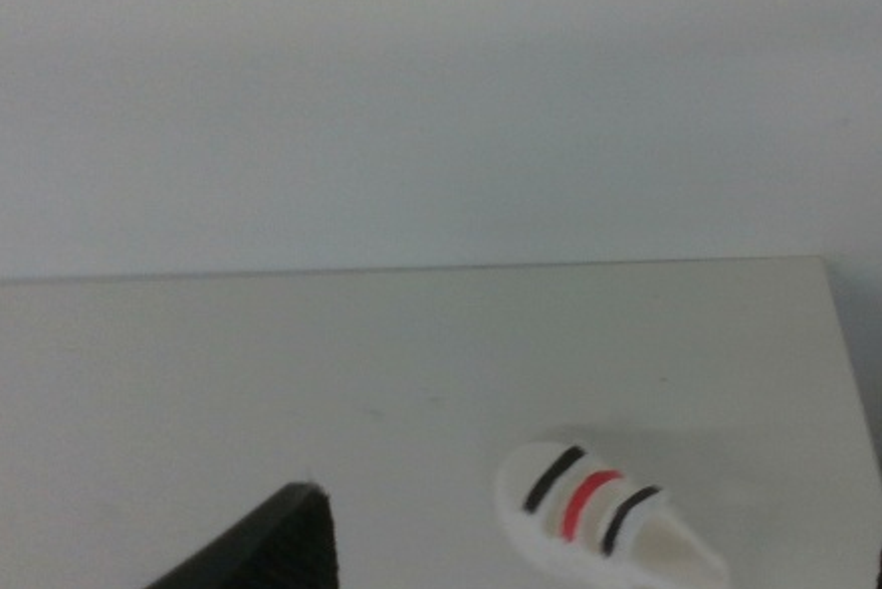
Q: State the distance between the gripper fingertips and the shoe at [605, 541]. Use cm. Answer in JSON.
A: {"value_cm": 28.7}
